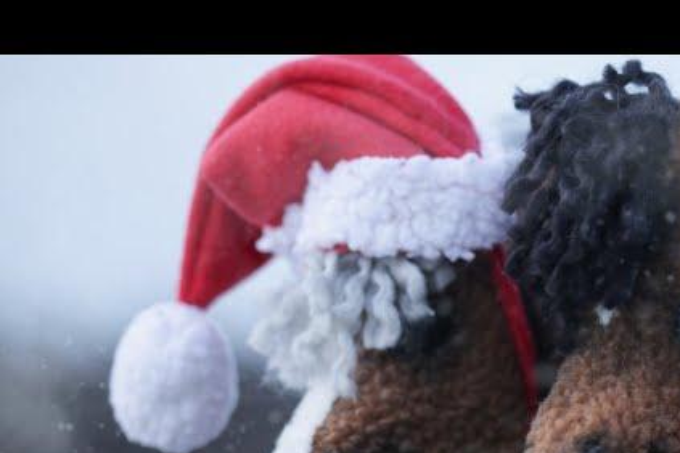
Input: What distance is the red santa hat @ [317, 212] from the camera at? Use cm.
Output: roughly 47.8 centimeters
